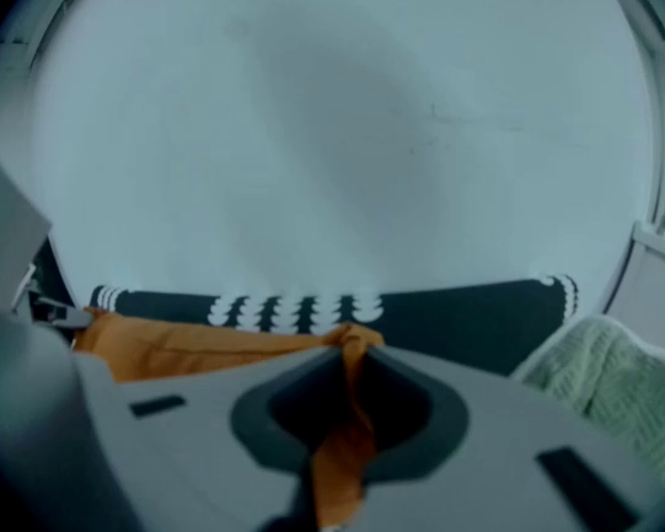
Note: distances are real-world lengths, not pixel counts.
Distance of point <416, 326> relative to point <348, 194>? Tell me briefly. The distance from point <348, 194> to point <416, 326> is 0.225 m.
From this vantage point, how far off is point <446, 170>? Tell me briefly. Point <446, 170> lies at roughly 0.224 m from the camera.
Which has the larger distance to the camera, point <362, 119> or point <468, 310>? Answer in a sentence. Of point <362, 119> and point <468, 310>, the one farther from the camera is point <468, 310>.
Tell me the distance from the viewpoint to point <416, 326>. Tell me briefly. The camera depth at point <416, 326> is 0.262 m.
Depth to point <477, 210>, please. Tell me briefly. The distance from the camera to point <477, 210> is 0.239 m.
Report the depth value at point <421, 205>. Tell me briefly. Point <421, 205> sits 0.251 m from the camera.
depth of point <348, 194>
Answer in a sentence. From the look of it, point <348, 194> is 0.259 m from the camera.
